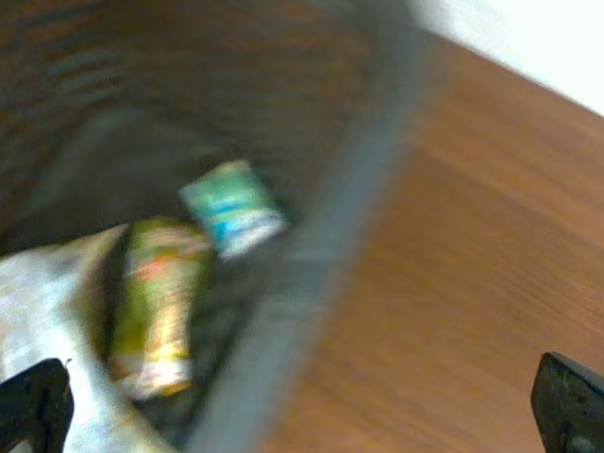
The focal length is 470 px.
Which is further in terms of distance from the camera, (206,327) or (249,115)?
(249,115)

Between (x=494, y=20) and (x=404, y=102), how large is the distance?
0.422ft

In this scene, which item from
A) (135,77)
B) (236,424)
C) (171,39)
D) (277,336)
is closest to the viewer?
(236,424)

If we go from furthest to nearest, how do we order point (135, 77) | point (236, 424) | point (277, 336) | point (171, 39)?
point (171, 39) > point (135, 77) > point (277, 336) > point (236, 424)

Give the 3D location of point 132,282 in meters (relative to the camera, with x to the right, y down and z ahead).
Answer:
(-0.135, 0.045, 0.377)

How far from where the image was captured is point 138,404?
38.6 cm

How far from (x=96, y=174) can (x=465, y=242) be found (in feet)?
1.207

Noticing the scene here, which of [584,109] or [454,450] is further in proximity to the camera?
[584,109]

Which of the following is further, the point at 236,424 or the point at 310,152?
the point at 310,152

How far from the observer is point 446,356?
17.41 inches

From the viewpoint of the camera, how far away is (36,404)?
0.086 m

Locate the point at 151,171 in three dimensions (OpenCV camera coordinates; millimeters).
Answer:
(-144, -53, 449)

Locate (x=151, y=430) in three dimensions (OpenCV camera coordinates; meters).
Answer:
(-0.121, 0.164, 0.381)

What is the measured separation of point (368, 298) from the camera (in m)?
0.454

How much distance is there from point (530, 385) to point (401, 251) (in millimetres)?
172

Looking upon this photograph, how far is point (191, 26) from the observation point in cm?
52.7

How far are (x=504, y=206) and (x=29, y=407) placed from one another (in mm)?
487

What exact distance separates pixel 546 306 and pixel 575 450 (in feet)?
1.406

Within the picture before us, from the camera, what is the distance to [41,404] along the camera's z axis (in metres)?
0.087

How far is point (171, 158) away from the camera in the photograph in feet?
1.491

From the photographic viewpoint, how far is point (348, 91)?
0.520 meters

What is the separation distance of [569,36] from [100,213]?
49.5 cm

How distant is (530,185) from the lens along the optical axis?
49.9 centimetres
